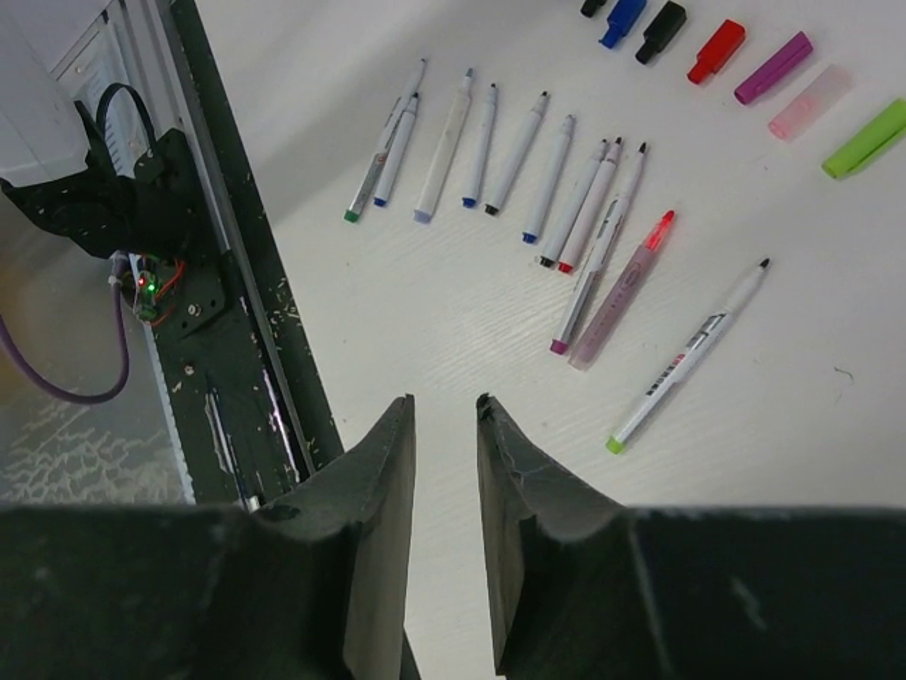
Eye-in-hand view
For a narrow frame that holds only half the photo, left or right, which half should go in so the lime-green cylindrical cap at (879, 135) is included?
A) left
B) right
B)

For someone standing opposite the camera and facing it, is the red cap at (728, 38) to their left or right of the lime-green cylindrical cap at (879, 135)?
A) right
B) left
A)

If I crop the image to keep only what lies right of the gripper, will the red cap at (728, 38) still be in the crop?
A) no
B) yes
B)

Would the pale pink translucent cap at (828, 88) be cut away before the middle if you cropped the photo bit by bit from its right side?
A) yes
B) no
A)

